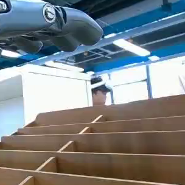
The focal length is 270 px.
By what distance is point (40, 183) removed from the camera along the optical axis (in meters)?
0.170

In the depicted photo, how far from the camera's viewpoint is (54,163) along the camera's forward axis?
0.634 feet

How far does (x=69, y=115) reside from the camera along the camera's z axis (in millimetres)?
283

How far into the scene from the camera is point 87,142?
0.216 m
